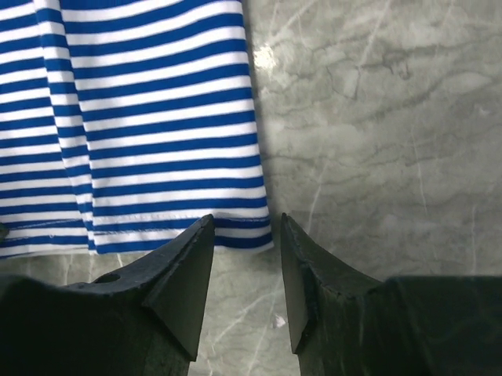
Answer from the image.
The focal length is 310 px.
Find the left/right offset of the fabric at column 129, row 141 relative to the tips of the gripper. Use metres. Tell me briefly.
Answer: About 0.058 metres to the left, I think.
Would moving the gripper 0.06 metres in its pointing direction leave it still before the fabric at column 129, row 141? Yes or no?
Answer: no
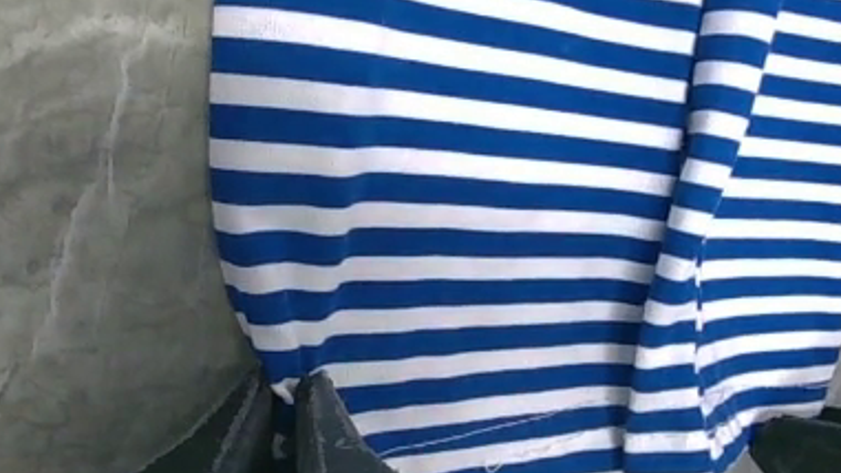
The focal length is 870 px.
Find the left/right offset of the fabric at column 570, row 14 relative to the tips of the gripper. Use metres. Tell me briefly.
Answer: About 0.055 metres to the right, I think.
Would moving the gripper 0.1 metres in its pointing direction leave it still before the fabric at column 570, row 14? Yes or no?
Answer: no
